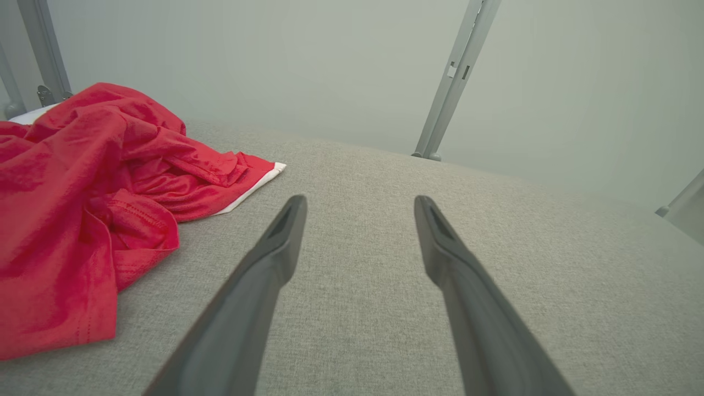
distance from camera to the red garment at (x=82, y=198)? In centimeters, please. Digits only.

18.2

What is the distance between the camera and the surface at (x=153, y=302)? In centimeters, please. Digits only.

18.3

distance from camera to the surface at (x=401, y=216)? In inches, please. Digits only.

12.1

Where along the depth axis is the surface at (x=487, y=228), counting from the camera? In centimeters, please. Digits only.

32.1

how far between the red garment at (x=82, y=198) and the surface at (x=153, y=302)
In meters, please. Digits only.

0.089

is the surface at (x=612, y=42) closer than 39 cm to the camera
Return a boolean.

false

